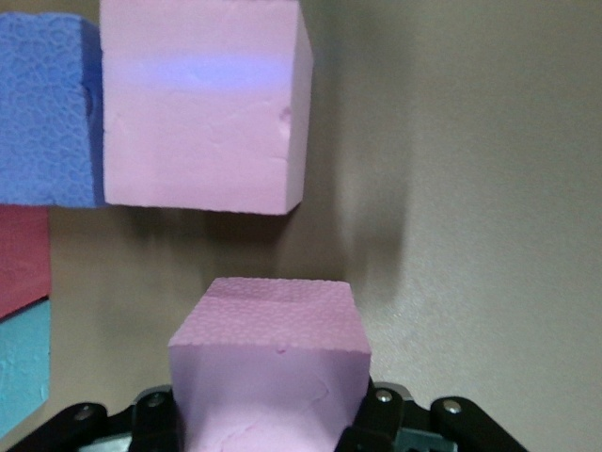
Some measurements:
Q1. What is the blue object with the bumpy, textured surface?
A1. A blue foam block

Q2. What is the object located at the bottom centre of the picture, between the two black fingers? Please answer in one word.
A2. Block

Q3. What is the depth value of point (317,69)? Answer in a sentence.
A3. Point (317,69) sits about 16.0 centimeters away.

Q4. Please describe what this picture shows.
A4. The picture shows several coloured foam blocks on a plain greyish surface, with a pink one positioned between the black fingers of a gripper.

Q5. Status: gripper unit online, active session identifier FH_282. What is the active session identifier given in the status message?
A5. The active session identifier is FH_282.

